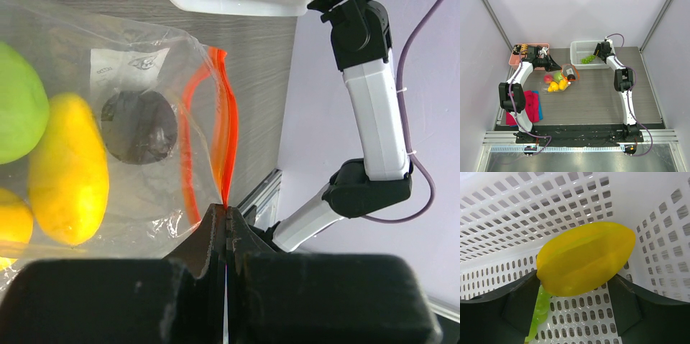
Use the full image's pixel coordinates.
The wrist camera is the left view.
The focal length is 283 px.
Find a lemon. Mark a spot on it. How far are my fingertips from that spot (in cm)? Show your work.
Where the fingertips would meet: at (224, 208), depth ≈ 14.9 cm
Lemon: at (68, 180), depth ≈ 23.7 cm
Forward = object depth - fingertip depth = 23.7 - 14.9 = 8.8 cm
Right of the fingertips ≈ -13.4 cm
Down from the fingertips ≈ -1.3 cm
Total distance = sqrt(forward^2 + right^2 + down^2) = sqrt(8.8^2 + (-13.4)^2 + (-1.3)^2) = 16.1 cm
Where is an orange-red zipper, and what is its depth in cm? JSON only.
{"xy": [228, 153], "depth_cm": 17.6}
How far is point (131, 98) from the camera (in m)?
0.334
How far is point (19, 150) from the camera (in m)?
0.228
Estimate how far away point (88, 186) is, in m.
0.243
